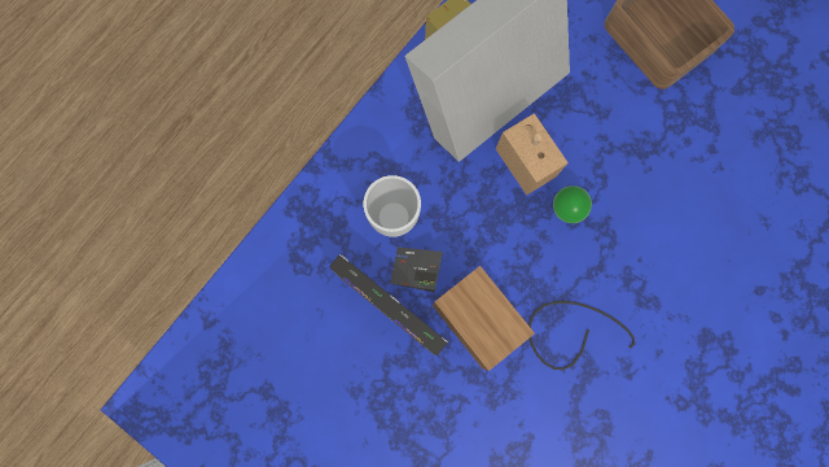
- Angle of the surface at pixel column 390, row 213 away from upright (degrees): 89
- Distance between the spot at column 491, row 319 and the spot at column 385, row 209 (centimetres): 18.3
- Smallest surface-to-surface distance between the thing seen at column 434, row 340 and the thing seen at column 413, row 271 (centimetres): 1.4
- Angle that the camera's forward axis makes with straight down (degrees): 10
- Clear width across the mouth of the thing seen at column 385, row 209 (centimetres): 5.4
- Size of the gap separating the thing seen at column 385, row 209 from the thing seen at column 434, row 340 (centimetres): 4.6
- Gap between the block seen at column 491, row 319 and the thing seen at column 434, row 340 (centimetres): 1.7
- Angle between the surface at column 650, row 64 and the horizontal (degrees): 90
